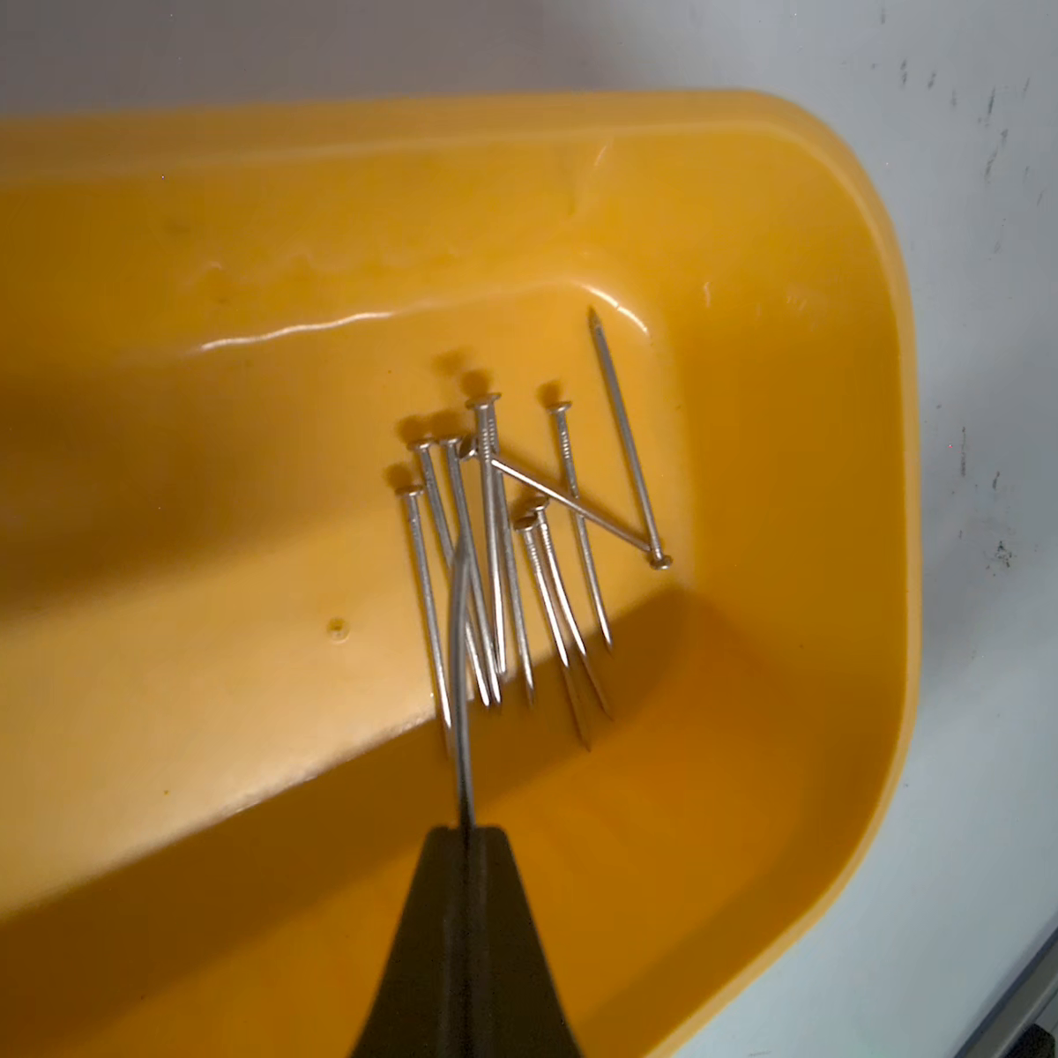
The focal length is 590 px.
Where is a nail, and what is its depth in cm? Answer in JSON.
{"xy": [607, 365], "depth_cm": 16.4}
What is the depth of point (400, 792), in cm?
15.7
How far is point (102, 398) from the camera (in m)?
0.115
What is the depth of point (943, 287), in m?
0.242
